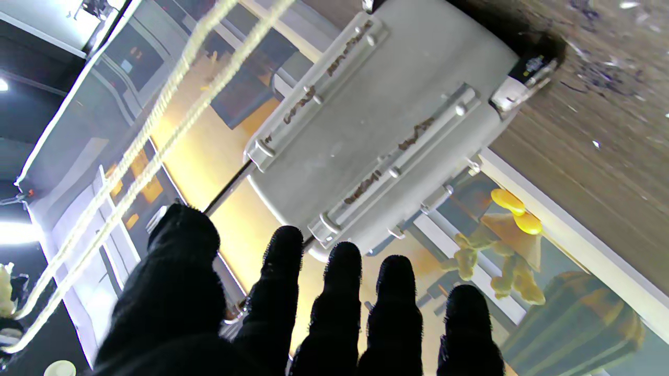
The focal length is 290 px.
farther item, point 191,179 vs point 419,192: point 191,179
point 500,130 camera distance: 28.1 cm
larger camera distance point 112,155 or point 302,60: point 112,155
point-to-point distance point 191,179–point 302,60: 41.2 cm
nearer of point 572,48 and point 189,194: point 572,48
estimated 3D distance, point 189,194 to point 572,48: 74.8 cm
